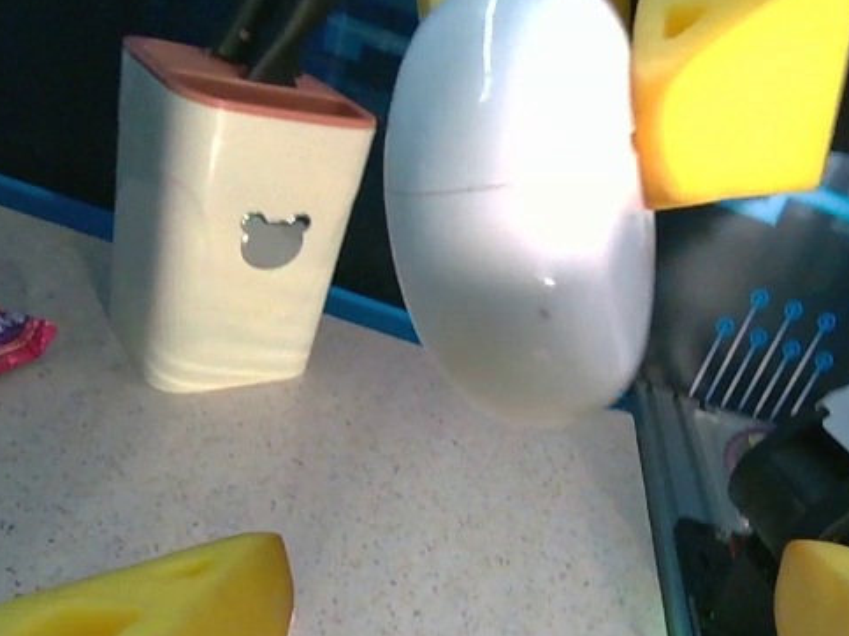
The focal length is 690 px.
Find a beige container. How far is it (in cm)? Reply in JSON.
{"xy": [239, 173], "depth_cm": 39.9}
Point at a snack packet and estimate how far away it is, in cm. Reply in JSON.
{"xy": [2, 339], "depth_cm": 41.4}
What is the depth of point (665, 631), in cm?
41.6
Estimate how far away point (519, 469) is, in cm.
51.2
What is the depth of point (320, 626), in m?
0.342
